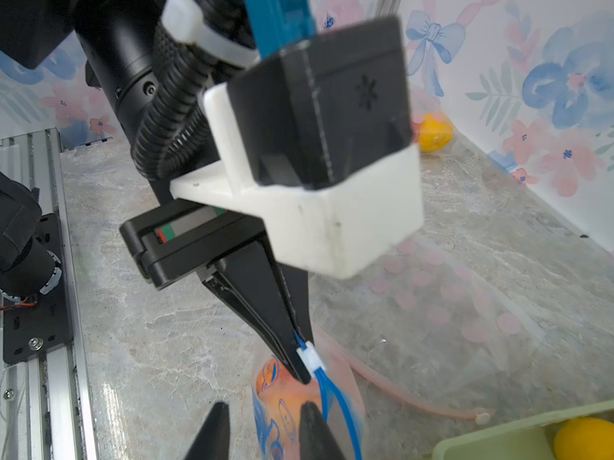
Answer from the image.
From the wrist camera view, how far is the blue plug located at (280, 11) from the fingertips?
(1) 18 centimetres (2) 10 centimetres
Answer:
(2)
Relative to where the hand is now, is the white printed bracket located at (326, 225) left or right?
(1) right (2) left
Answer:
(1)
Give me the range from the camera to the white printed bracket located at (326, 225).
(1) 3 centimetres (2) 6 centimetres (3) 1 centimetre (4) 2 centimetres
Answer:
(2)
